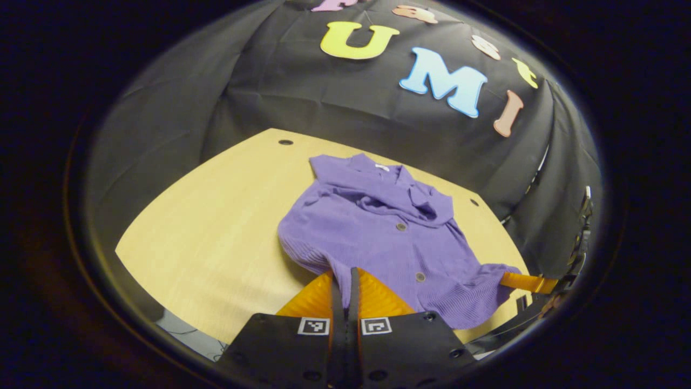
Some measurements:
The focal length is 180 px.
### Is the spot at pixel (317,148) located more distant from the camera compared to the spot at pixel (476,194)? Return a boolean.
False

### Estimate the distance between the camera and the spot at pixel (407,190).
0.513 m

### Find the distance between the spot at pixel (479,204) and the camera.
0.707 m

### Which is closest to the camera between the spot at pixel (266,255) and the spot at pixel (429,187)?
The spot at pixel (266,255)

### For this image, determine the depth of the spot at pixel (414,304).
0.217 m

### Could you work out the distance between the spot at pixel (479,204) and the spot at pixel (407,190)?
0.552 m

